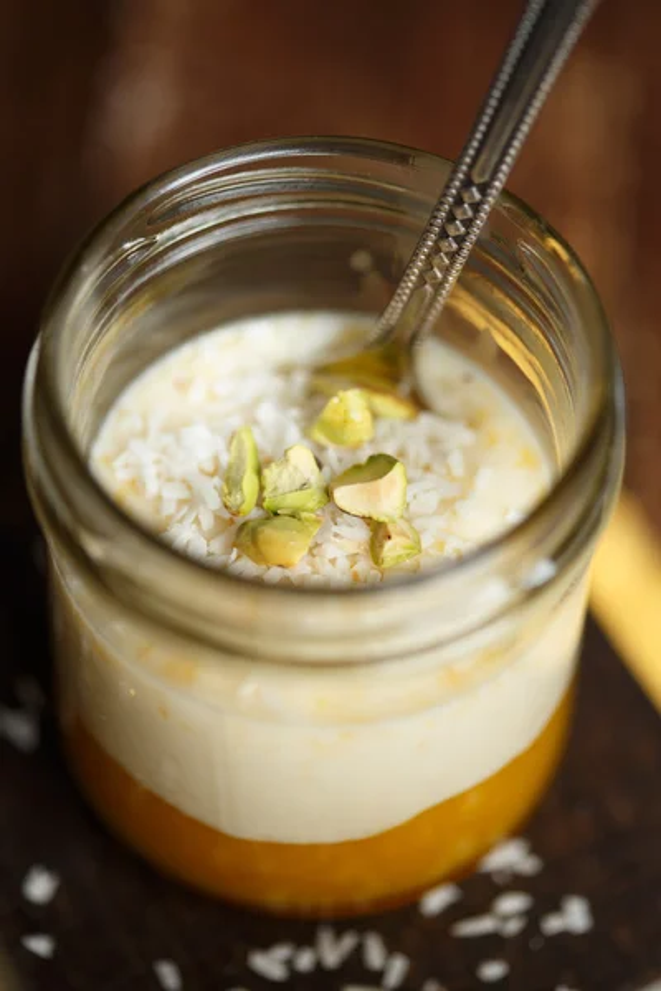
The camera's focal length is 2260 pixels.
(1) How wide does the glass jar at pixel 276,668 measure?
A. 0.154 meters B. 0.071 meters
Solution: B
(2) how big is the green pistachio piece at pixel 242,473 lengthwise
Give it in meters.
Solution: 0.011 meters
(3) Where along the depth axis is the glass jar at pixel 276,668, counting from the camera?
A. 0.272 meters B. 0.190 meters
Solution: A
